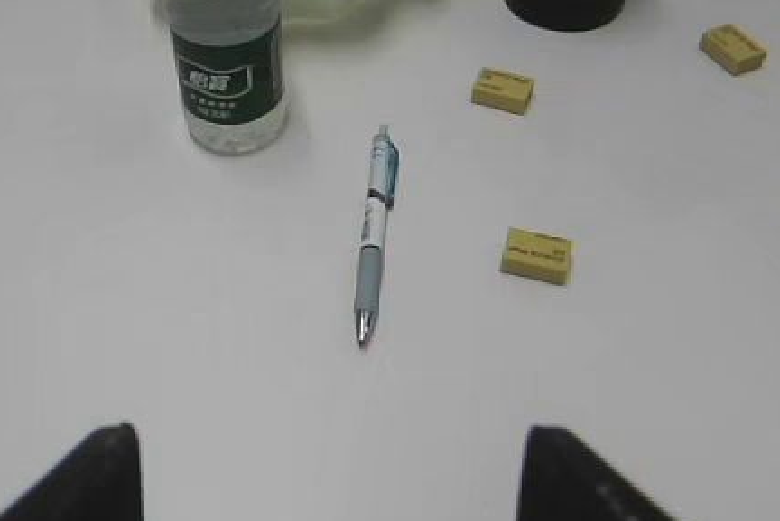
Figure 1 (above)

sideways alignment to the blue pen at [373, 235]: Right by 1.1 in.
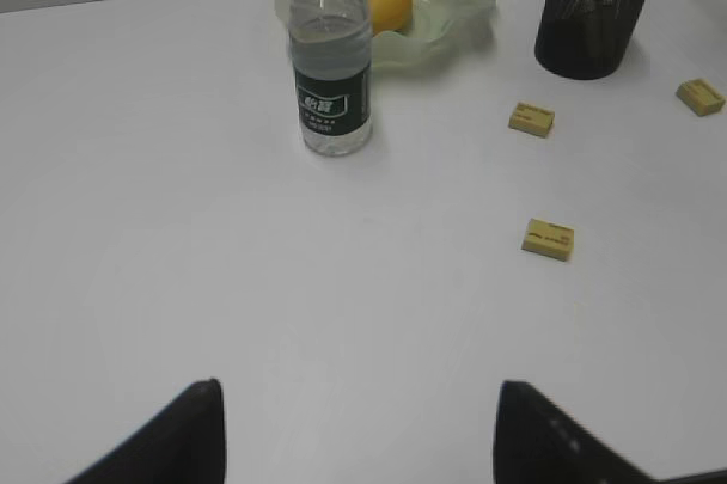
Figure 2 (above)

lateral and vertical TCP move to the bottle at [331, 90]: Left by 0.6 in, up by 1.6 in.
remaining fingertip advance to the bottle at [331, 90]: 13.7 in.
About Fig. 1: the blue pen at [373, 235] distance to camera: 17.8 in.
